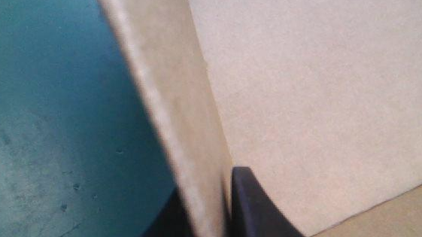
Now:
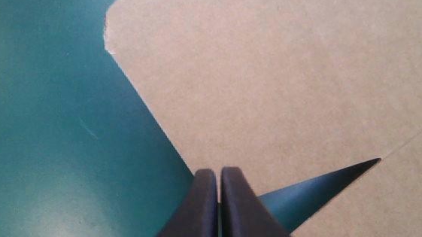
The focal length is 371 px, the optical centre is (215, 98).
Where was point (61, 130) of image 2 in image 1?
out of view
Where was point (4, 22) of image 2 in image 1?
out of view
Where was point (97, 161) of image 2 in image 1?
out of view
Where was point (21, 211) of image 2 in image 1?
out of view
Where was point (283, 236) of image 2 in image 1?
on the gripper
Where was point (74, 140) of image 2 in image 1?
out of view
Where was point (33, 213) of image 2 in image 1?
out of view
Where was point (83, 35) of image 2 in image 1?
out of view
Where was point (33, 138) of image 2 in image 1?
out of view
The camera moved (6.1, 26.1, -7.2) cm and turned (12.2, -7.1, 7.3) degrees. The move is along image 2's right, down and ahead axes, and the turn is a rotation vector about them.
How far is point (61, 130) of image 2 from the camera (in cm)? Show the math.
Match in image 1: out of view, so can't triangulate
Depth by eye ≈ 25.4 cm
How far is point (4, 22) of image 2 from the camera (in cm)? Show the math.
Match in image 1: out of view, so can't triangulate
Depth by eye ≈ 26.2 cm
